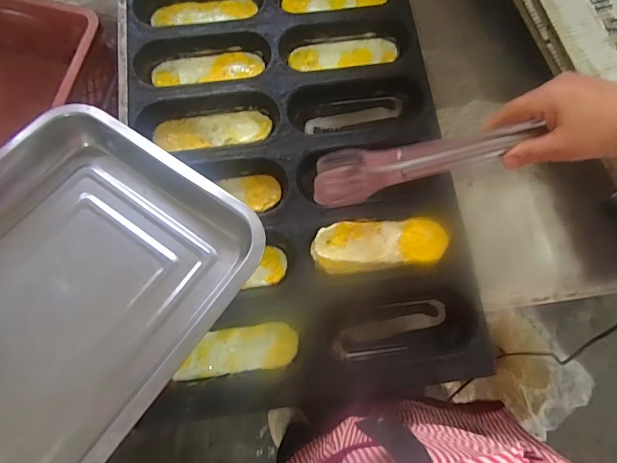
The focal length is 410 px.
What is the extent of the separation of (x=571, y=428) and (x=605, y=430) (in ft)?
0.313

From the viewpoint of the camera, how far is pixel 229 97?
0.576 meters

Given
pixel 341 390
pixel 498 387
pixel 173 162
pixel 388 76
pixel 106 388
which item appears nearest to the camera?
pixel 106 388

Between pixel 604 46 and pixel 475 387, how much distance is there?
77.8 centimetres

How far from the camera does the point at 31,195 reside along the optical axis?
0.402 m

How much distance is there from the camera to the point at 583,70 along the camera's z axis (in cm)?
51.1

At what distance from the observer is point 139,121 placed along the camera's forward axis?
52.5 centimetres

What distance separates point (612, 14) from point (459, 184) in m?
0.307

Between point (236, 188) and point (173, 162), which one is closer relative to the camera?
point (173, 162)

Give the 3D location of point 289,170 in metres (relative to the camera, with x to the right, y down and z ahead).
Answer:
(-0.024, -0.079, 0.512)

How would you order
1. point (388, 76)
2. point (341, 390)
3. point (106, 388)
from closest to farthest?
point (106, 388) < point (341, 390) < point (388, 76)

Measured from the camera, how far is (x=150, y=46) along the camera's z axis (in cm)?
55.5

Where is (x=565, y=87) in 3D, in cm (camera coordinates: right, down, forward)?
(21.4, -12.0, 33.1)

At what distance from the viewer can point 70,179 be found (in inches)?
16.12

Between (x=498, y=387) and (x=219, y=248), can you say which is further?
(x=498, y=387)

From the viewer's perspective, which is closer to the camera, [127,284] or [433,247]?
[127,284]

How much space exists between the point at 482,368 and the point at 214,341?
12.14 inches

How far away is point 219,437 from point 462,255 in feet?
3.293

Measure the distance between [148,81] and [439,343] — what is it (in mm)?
518

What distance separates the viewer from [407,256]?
0.503 meters

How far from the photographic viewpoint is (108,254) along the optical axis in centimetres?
38.0

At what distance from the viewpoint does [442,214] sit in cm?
50.7

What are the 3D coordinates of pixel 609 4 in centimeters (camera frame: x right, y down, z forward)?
(40.8, -31.0, 53.2)
